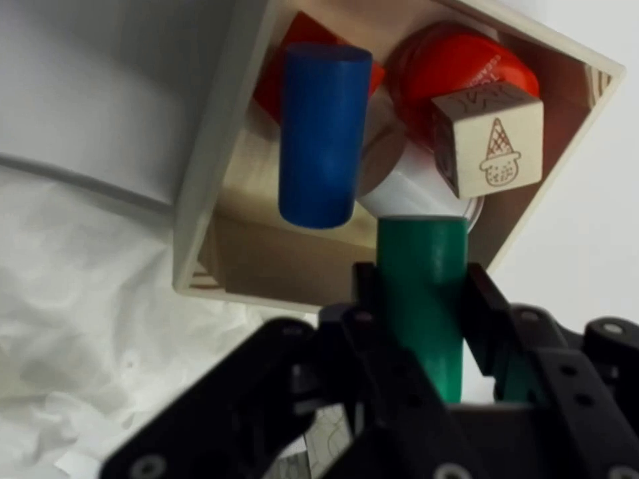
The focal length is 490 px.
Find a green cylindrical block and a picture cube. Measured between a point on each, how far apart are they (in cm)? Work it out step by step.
Green cylindrical block: at (426, 259), depth ≈ 15.8 cm
Picture cube: at (499, 146), depth ≈ 16.7 cm
Gap across the image ≈ 4.7 cm
Depth gap = 16.7 - 15.8 = 0.9 cm
Distance = sqrt(gap across the image^2 + depth gap^2) = sqrt(4.7^2 + 0.9^2) = 4.8 cm
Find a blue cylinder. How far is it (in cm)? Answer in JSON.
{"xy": [324, 140], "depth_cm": 16.3}
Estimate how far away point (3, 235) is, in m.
0.197
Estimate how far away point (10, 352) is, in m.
0.201
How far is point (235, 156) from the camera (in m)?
0.224
